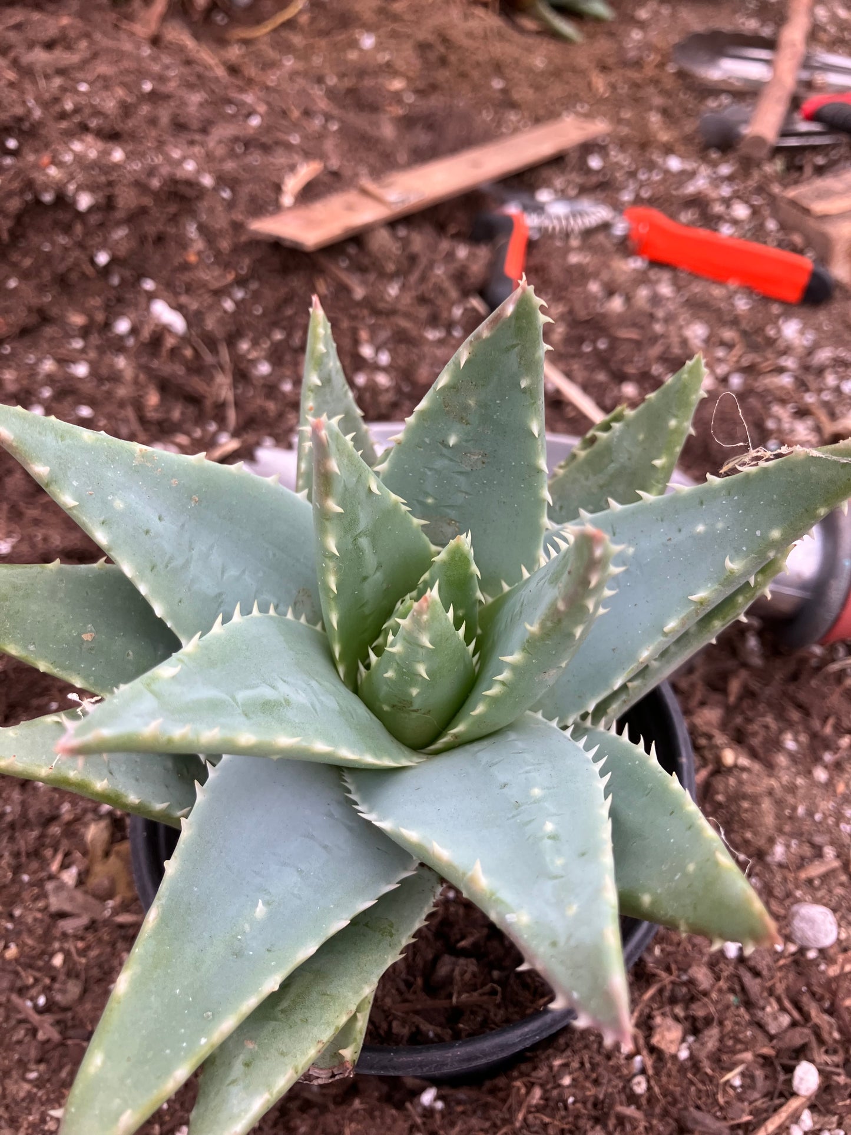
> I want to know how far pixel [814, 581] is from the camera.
413 mm
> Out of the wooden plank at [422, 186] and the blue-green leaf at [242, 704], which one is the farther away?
The wooden plank
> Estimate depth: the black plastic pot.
319 mm
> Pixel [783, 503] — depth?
283 mm
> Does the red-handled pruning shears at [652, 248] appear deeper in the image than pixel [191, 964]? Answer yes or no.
Yes
